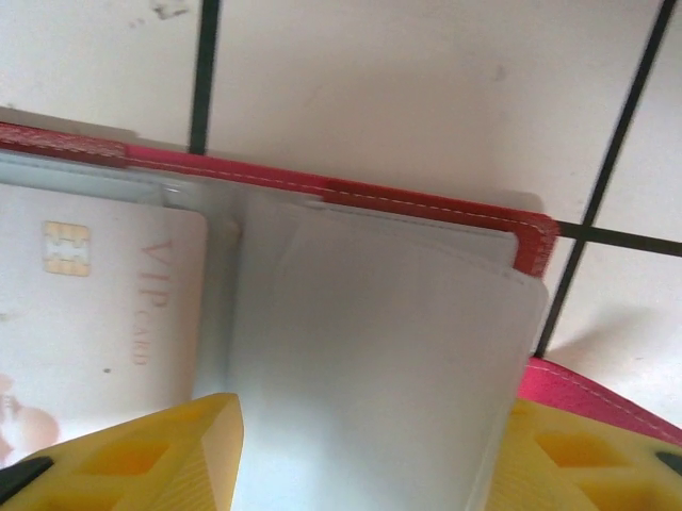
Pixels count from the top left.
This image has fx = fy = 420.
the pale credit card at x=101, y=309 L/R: left
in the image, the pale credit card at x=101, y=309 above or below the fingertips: above
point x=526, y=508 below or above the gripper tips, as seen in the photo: below
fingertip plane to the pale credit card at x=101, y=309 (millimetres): 9
